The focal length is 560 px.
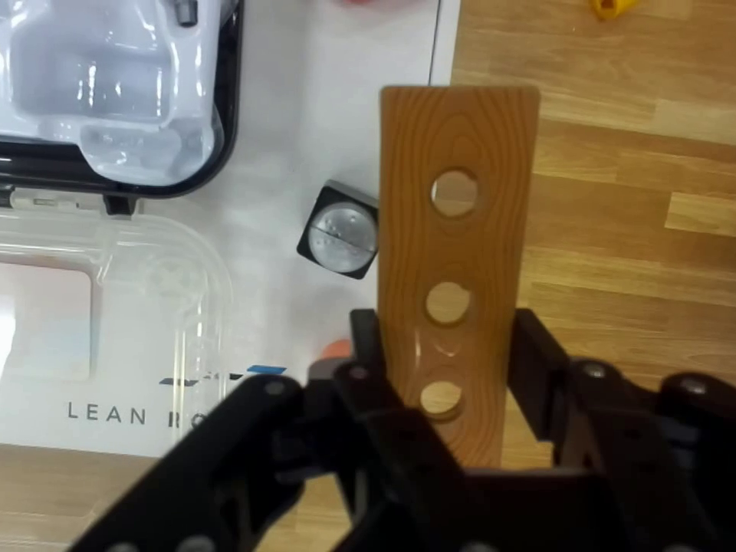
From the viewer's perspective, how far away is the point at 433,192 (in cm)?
14.9

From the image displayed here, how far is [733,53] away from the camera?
41.6cm

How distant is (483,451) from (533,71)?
323mm

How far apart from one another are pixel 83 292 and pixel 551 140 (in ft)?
1.092

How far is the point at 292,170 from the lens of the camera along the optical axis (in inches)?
12.21

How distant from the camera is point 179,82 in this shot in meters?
0.244

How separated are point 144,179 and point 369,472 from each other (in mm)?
201

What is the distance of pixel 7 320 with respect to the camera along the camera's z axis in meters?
0.302

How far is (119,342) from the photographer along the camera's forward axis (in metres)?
0.314

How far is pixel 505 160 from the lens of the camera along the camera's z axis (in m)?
0.145

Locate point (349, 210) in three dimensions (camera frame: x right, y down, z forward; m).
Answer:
(-0.009, -0.029, 0.251)

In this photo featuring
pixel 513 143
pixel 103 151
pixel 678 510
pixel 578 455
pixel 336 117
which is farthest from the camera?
pixel 336 117

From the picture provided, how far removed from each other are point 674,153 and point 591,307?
0.129m

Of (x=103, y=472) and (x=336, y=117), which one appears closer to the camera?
(x=336, y=117)

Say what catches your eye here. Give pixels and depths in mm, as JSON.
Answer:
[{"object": "slab", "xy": [458, 245], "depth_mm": 153}]

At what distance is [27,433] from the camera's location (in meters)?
0.323

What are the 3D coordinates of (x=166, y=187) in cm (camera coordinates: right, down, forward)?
(-9.4, -4.1, 25.9)

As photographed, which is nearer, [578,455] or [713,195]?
[578,455]
